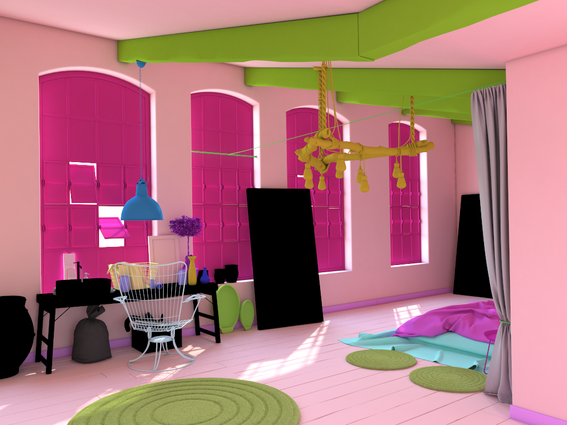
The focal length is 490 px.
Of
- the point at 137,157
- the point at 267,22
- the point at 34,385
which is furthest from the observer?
the point at 137,157

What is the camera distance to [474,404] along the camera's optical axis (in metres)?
4.35

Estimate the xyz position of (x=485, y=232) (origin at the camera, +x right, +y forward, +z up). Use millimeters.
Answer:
(1774, 4303, -127)

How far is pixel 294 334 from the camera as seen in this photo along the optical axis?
7155mm

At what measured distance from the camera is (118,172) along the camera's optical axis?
6.83 m

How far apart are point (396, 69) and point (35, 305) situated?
200 inches

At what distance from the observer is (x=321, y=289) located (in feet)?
28.7

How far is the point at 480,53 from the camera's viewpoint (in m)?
3.85

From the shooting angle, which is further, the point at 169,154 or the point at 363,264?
the point at 363,264

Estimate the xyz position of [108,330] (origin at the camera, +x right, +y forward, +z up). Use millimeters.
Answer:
(-2311, 6497, -1489)

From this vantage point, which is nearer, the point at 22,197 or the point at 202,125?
the point at 22,197

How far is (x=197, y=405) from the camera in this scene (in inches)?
168

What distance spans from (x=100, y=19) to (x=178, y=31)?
77 cm

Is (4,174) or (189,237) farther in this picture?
(189,237)

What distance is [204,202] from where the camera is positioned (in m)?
7.60

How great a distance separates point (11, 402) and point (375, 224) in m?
6.84

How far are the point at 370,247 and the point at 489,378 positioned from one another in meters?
5.14

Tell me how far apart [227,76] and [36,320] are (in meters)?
4.39

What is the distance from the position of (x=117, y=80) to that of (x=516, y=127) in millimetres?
5202

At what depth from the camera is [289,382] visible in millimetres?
5024

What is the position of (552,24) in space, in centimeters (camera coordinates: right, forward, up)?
(179, 327, 129)

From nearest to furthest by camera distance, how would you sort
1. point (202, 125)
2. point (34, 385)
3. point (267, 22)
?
point (267, 22) → point (34, 385) → point (202, 125)

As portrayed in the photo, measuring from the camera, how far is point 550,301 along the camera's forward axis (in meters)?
3.78
